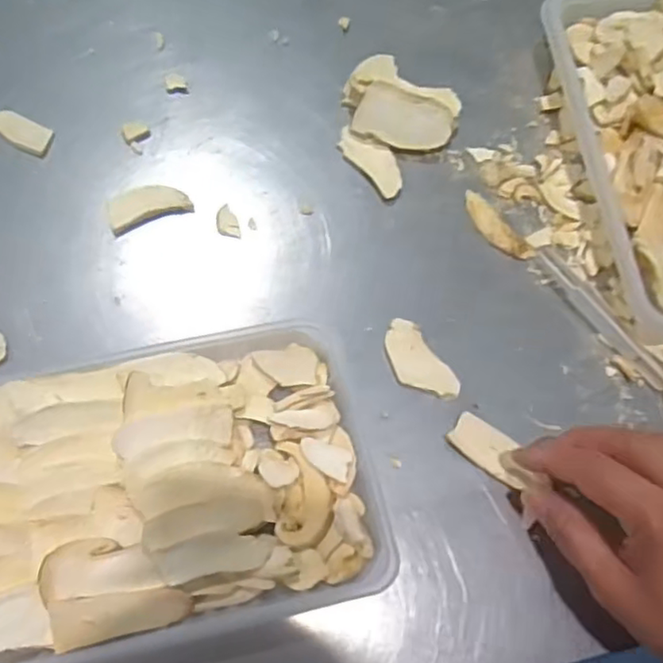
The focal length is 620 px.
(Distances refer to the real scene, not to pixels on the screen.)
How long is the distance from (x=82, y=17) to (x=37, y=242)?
177 mm

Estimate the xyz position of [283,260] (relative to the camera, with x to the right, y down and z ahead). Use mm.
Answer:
(-33, -44, 415)

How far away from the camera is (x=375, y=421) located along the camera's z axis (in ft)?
1.251

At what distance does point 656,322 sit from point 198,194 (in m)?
0.294

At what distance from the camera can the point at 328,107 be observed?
46.0 centimetres

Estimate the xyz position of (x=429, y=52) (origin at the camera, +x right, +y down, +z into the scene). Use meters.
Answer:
(0.067, -0.196, 0.488)

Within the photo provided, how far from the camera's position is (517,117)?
0.477 m

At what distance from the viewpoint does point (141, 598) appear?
0.977 ft

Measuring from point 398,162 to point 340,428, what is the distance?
0.192 m

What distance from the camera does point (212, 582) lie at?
31.3 centimetres

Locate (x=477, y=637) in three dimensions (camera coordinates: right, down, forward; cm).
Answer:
(8.1, 17.1, 33.9)

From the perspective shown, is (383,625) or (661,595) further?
(383,625)

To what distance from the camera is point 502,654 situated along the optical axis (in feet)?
1.109

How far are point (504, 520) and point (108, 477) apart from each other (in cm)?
22.7

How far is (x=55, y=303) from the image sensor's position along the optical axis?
380 millimetres

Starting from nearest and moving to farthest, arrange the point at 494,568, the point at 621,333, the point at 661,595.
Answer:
the point at 661,595 → the point at 494,568 → the point at 621,333

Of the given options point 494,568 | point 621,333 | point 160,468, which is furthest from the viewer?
point 621,333

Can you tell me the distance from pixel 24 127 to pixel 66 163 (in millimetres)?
37

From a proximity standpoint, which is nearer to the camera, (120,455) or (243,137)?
(120,455)

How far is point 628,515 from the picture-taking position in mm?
298

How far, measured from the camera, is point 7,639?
282 millimetres

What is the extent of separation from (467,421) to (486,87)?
247 millimetres

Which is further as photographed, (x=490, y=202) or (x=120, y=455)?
(x=490, y=202)
